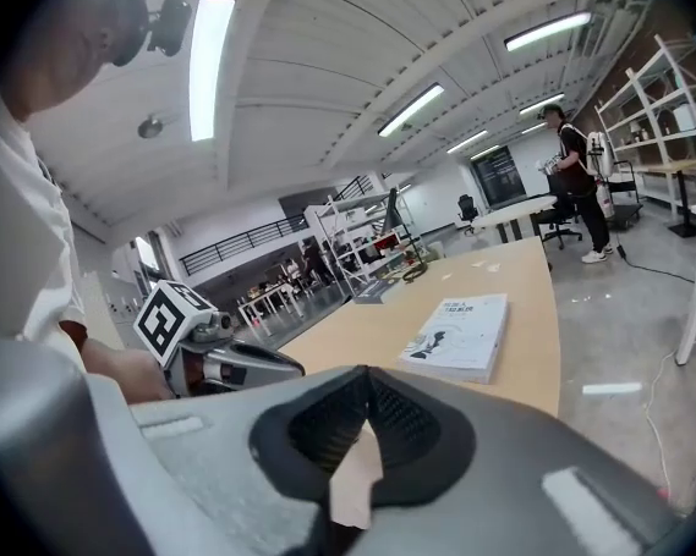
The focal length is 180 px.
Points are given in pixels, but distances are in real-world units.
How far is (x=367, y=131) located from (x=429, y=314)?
3.425m

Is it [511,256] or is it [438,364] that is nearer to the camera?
[438,364]

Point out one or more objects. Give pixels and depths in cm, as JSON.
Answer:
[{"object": "white book", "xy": [462, 332], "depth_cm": 35.0}]

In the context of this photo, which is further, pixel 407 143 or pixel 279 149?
pixel 407 143

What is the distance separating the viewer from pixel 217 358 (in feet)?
0.538

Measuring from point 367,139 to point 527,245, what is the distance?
11.336ft

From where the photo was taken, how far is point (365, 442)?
26.6cm

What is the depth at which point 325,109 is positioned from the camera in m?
1.888

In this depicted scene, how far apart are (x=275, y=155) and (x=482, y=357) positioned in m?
3.230

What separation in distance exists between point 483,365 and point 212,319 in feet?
1.338

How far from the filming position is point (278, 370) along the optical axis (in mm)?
177

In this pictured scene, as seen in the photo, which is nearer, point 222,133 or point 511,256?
point 511,256

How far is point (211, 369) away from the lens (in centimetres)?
16.3

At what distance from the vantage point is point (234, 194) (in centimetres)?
247.7

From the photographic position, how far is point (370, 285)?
1048mm

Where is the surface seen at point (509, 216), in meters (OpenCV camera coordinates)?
(1.465, -0.567, 1.300)

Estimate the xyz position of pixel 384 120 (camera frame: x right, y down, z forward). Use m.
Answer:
(0.559, -2.641, 2.515)

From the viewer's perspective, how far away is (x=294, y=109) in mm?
1695
